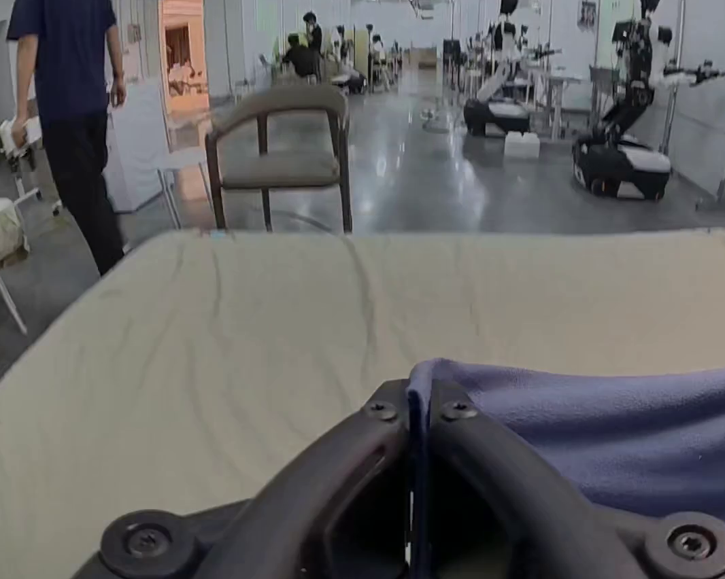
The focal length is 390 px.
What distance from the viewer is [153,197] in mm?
2565

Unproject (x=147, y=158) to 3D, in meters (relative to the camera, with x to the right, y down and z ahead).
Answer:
(-1.572, -0.851, 2.402)

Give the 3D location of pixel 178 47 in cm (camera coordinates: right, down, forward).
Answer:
(-386.3, -452.5, 609.2)

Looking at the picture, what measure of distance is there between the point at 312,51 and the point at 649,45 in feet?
17.851

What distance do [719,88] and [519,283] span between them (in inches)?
110.24

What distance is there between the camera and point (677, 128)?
7.783ft

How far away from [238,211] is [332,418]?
205.8 centimetres

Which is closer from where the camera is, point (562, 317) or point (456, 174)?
point (562, 317)

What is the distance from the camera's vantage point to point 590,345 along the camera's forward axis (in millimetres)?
580

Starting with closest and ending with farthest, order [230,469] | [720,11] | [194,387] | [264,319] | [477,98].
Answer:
1. [230,469]
2. [194,387]
3. [264,319]
4. [720,11]
5. [477,98]

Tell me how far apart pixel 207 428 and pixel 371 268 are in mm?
473

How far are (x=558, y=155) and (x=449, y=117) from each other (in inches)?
72.11

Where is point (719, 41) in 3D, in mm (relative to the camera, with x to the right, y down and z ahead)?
(2582, -1696, 1521)

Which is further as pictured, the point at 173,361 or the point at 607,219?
the point at 607,219

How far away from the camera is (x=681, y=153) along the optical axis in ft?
7.811

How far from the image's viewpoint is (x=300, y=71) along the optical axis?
5793 mm

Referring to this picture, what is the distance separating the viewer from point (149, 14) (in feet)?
18.116

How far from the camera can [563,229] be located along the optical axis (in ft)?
6.331

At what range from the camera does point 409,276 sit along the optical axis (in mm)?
805

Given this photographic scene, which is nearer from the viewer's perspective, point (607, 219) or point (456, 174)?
point (607, 219)

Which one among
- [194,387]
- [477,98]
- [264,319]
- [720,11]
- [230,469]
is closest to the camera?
[230,469]

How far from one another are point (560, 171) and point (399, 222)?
1.591 meters

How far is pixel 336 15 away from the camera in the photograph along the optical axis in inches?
242.08
